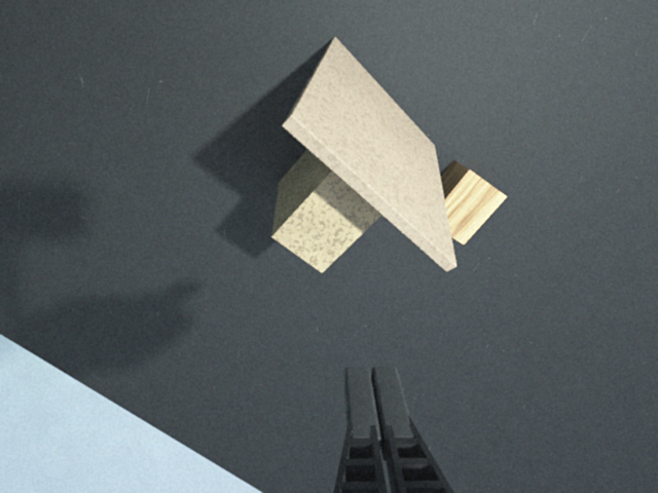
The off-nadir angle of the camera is 29 degrees.
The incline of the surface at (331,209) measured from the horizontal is 0 degrees.
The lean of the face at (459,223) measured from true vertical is 90 degrees.
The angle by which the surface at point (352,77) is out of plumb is 19 degrees.
